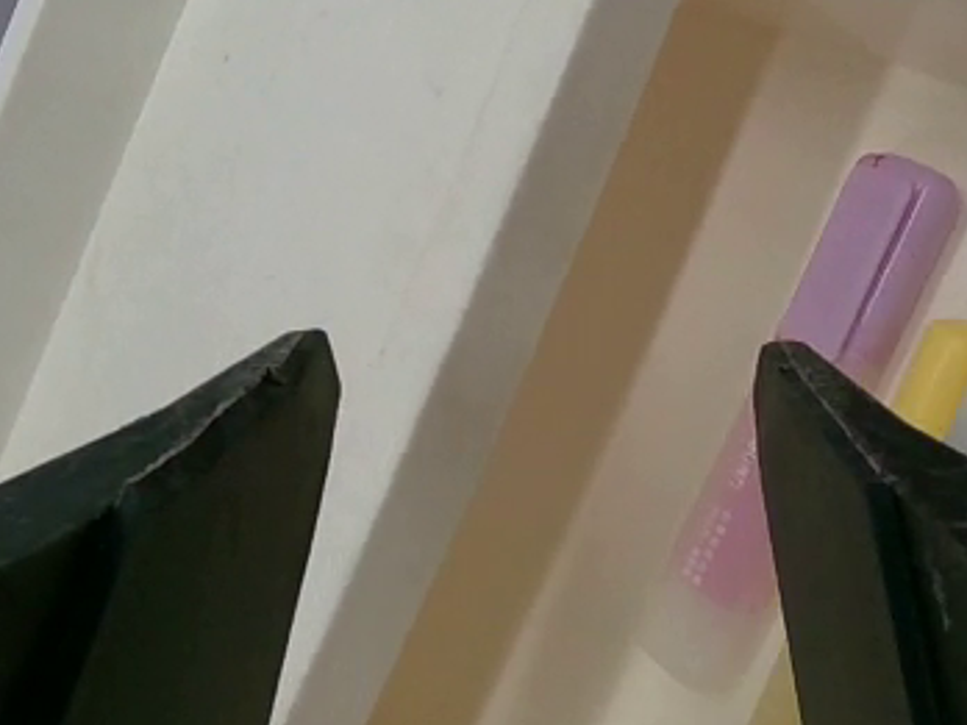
If this photo were printed as a transparency, would the purple tube at <862, 259> appear on the left or right when viewed face-up?
Answer: right
Coming at the purple tube at <862, 259> from the side nearest the gripper: is that from the right or left in the image?
Answer: left
Which way should the camera pan to bring the open drawer at <935, 93> to the middle of the frame: right or left?
Answer: right
